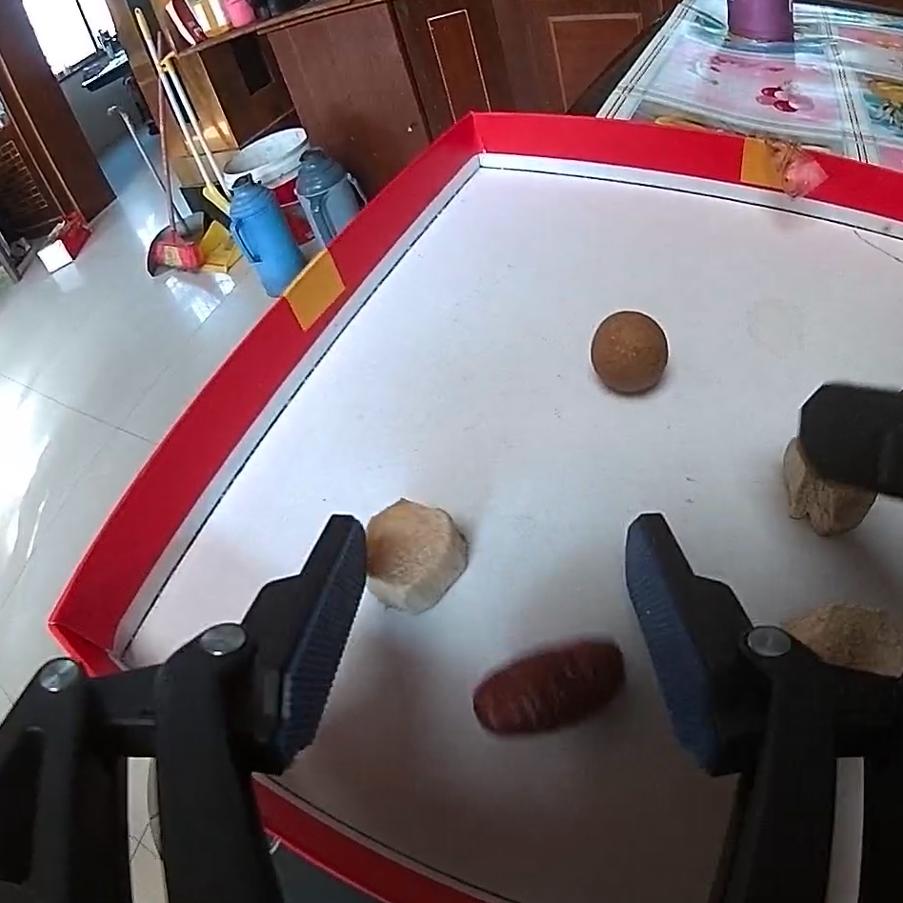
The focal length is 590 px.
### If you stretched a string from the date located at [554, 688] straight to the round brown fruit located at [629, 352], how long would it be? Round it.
3 inches.

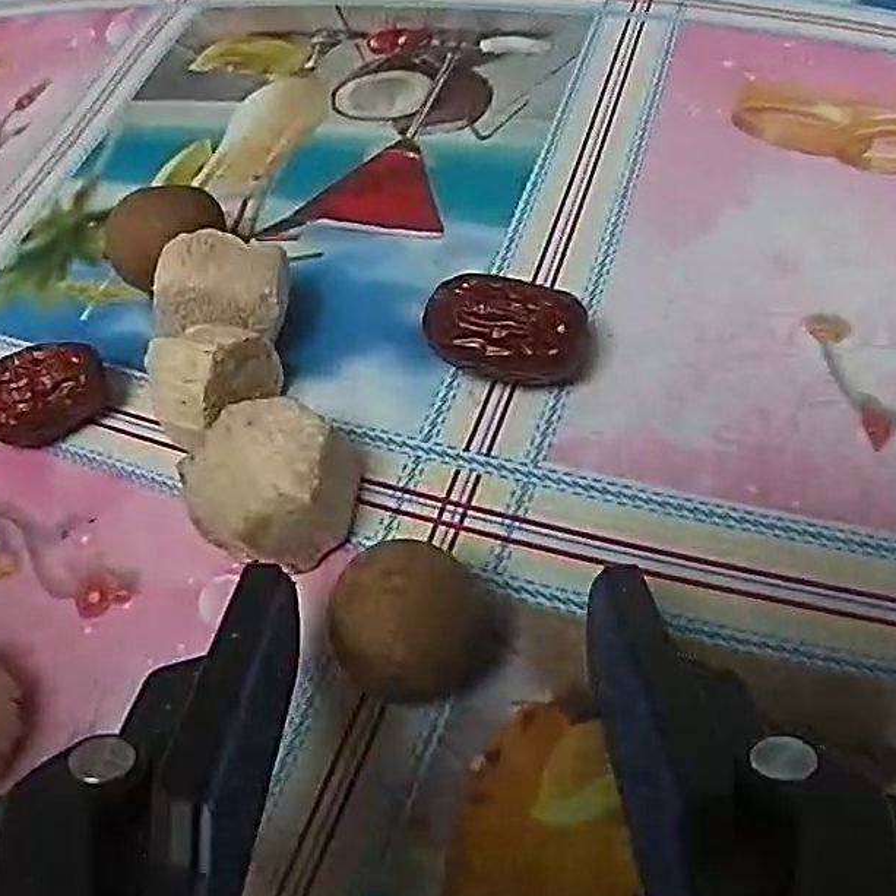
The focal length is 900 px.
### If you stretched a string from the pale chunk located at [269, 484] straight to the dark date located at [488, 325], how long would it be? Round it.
2 inches.

